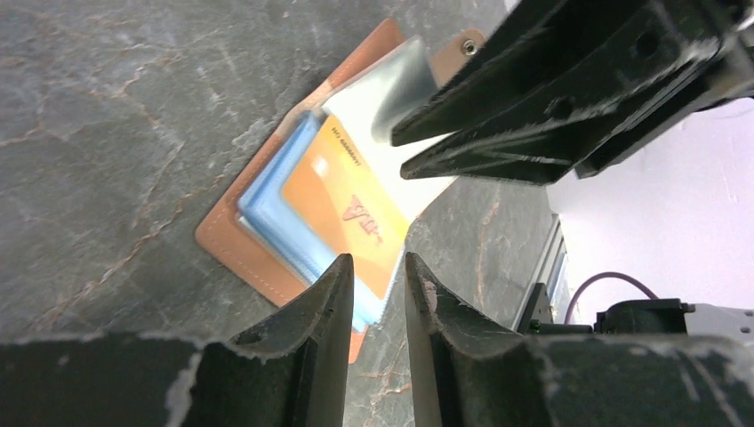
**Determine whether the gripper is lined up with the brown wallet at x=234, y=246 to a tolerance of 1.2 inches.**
no

